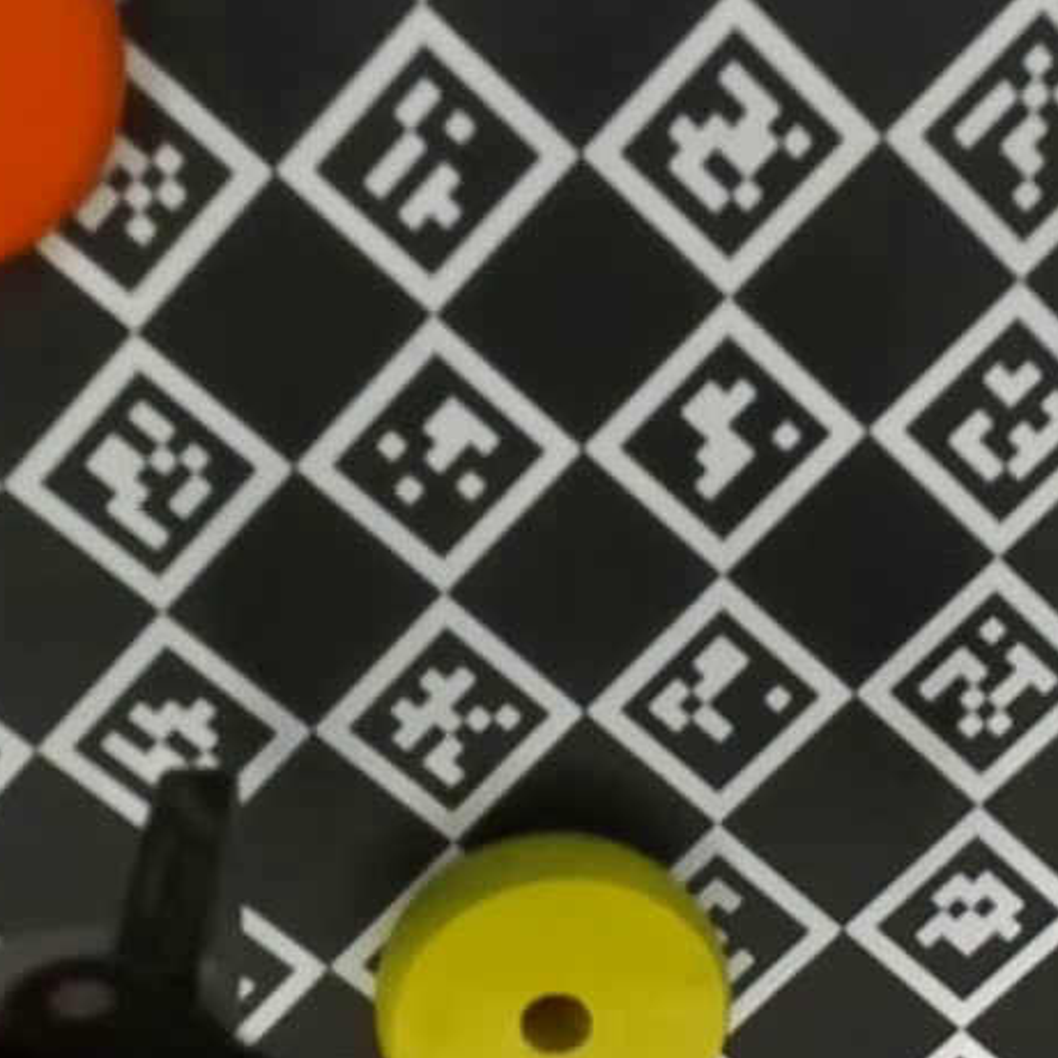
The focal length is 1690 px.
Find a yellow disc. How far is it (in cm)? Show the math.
Pixel: (550, 997)
Edges: (378, 999), (727, 999)
Apparent span = 727 - 378 = 349 px
Physical span ≈ 3.6 cm
Depth = focal length · physical span / apparent span = 1690 · 3.6 / 349 = 17.4 cm
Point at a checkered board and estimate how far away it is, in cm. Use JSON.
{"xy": [888, 336], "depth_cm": 16.2}
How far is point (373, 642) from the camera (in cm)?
17.0
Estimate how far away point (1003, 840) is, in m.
0.18
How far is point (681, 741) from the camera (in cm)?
17.5
